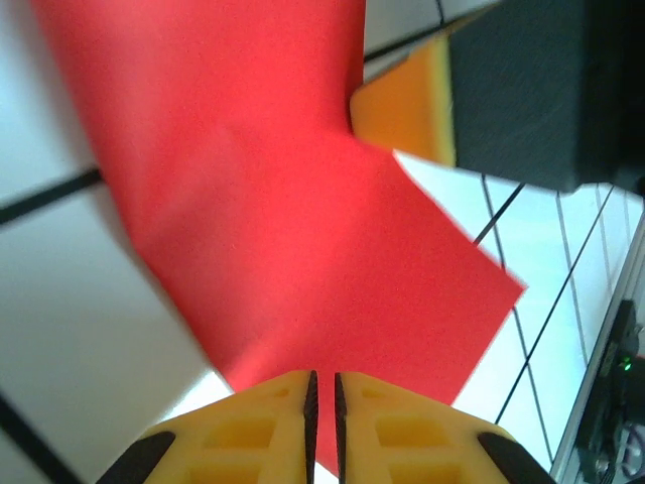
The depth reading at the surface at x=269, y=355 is 12 centimetres.
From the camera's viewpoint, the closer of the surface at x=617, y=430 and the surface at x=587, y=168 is the surface at x=587, y=168.
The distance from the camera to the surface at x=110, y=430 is 9 centimetres.
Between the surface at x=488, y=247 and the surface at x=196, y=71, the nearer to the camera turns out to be the surface at x=196, y=71.
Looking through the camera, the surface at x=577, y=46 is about 10 centimetres away.
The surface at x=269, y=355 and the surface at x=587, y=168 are 10 centimetres apart.
